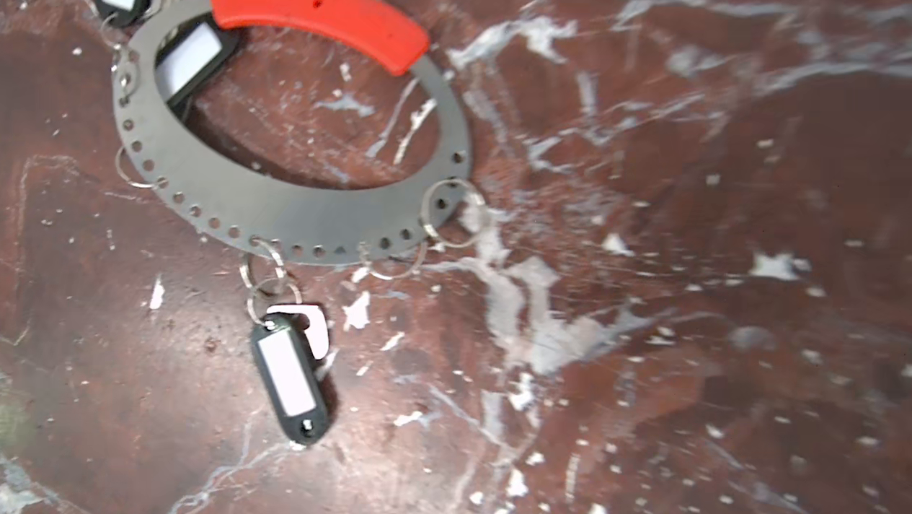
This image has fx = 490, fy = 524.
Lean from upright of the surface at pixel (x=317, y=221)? approximately 85 deg
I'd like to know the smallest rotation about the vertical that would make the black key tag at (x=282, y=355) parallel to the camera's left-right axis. approximately 68 deg
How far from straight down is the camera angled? approximately 4 deg
